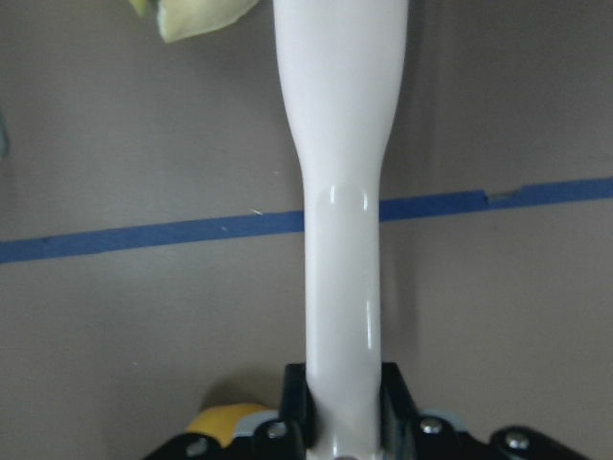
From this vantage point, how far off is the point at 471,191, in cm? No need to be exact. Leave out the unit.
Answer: 20
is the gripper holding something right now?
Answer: Yes, it is.
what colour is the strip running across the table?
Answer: The strip is blue.
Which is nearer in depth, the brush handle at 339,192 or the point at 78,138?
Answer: brush handle at 339,192
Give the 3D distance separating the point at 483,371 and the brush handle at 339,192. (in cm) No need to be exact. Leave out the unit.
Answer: 15
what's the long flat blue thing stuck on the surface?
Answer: A strip of tape
